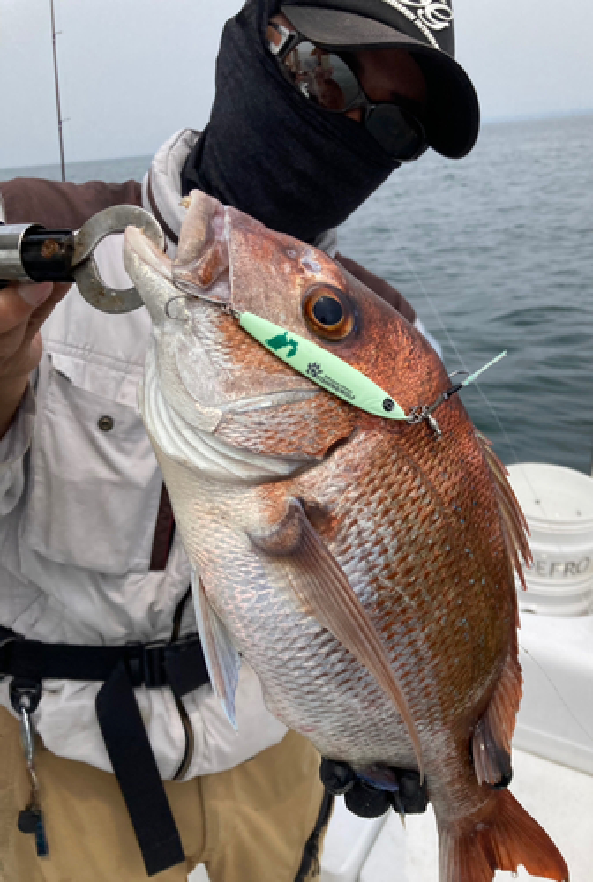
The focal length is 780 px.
From where this photo was taken, how far away is the cap brim (inches)?
21.8 in

From where this photo was taken, how far away is the fish pectoral fin at <330, 602> (inches)?
15.6 in

From where this photo was taken, how far away is the spot at pixel <420, 447> (inches)?
16.6 in

From where this photo was taken, how far away is the spot at pixel <18, 433> (inches)?
18.3 in

From where this photo was taken, how far away is the sunglasses (inches)?
22.9 in

From where this photo was taken, how far away is the spot at pixel <456, 593> (inches)?
17.1 in

What's the range from the camera to the spot at pixel <385, 440> (inches)?
16.2 in

